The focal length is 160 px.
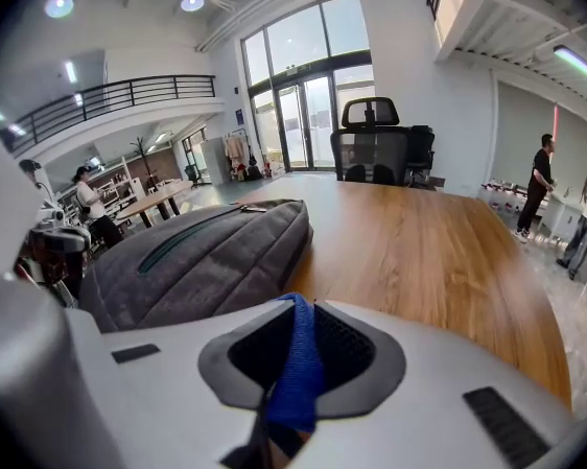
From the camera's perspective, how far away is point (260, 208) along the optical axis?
25.7 cm

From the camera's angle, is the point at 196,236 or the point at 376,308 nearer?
the point at 196,236

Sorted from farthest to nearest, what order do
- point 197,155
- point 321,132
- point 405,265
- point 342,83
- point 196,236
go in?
point 197,155 > point 321,132 > point 342,83 > point 405,265 > point 196,236

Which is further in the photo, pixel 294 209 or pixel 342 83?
pixel 342 83

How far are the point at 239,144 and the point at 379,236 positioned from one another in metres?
5.46

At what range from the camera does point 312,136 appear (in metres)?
3.60

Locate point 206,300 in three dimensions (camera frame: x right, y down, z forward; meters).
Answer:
(-0.074, 0.056, 0.121)

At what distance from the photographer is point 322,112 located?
311.6 cm

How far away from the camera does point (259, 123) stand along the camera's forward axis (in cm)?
419.2

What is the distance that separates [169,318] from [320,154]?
4337mm

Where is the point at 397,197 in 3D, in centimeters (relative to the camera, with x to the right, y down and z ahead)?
(36.5, -12.5, 48.0)

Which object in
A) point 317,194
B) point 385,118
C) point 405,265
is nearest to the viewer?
point 405,265

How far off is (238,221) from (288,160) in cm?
471.1

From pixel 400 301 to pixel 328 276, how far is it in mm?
124

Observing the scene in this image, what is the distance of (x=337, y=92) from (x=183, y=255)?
4.25 meters

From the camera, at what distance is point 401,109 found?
6.612ft

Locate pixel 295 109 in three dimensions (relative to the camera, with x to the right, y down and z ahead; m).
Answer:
(0.005, -3.249, 3.396)

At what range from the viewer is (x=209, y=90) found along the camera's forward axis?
12.035ft

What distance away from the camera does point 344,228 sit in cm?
38.4

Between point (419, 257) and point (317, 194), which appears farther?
point (317, 194)

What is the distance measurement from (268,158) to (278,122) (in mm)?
1174

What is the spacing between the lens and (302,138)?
3.77 m

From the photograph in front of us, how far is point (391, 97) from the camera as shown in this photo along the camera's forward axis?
6.575 ft
